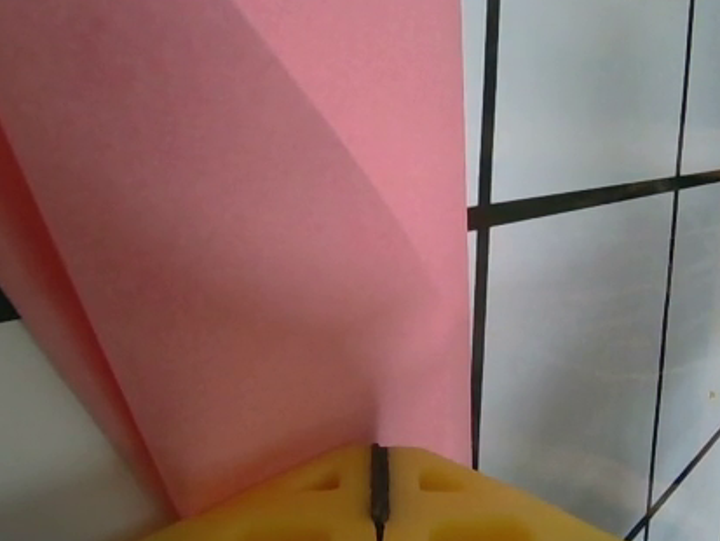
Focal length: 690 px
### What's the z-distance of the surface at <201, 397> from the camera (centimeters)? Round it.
8 centimeters.

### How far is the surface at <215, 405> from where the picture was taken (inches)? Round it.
3 inches.

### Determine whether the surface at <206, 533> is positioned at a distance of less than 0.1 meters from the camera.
Yes.

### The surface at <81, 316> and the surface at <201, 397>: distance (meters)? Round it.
0.02 meters.

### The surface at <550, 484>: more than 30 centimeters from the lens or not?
No.

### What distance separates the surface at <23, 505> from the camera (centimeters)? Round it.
6 centimeters.

